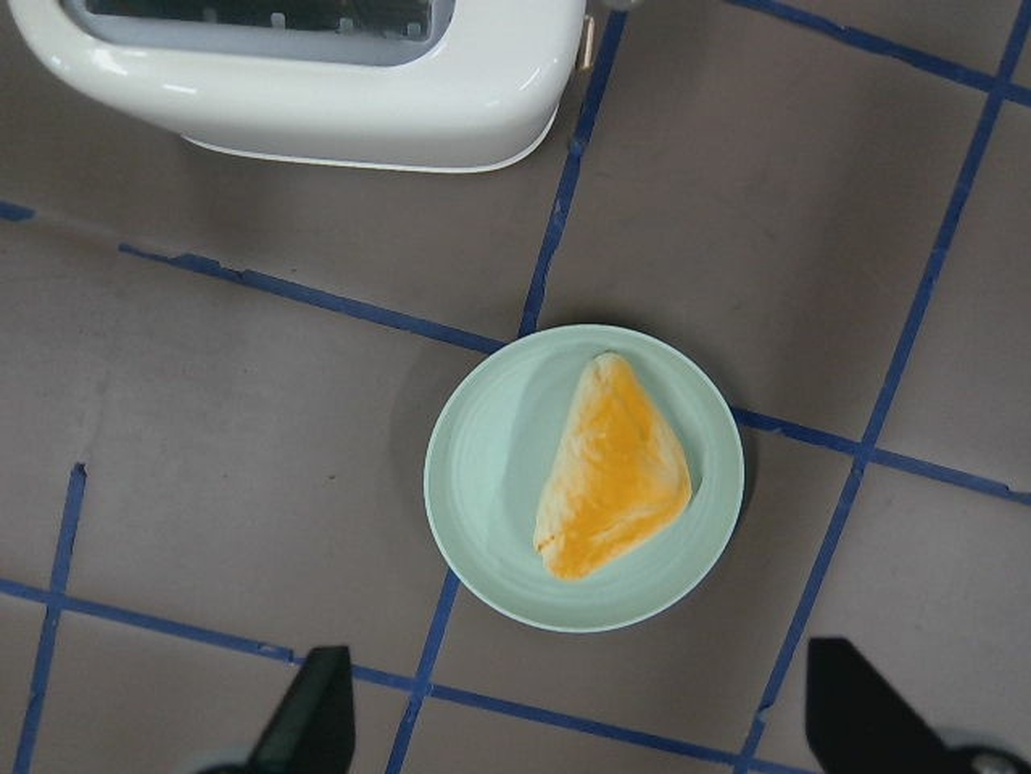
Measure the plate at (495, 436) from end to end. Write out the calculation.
Real size ≈ 20.2 cm
Opposite edges: (424, 478), (743, 478)
Size in the image = 743 - 424 = 319 px
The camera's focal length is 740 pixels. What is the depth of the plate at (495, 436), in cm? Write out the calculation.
Distance = focal length * real size / size in the image = 740 * 20.2 / 319 = 46.9 cm
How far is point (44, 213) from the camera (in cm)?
44.1
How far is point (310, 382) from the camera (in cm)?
46.8
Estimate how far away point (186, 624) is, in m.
0.49
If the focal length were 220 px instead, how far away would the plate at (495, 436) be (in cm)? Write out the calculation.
Distance = focal length * real size / size in the image = 220 * 20.2 / 319 = 13.9 cm
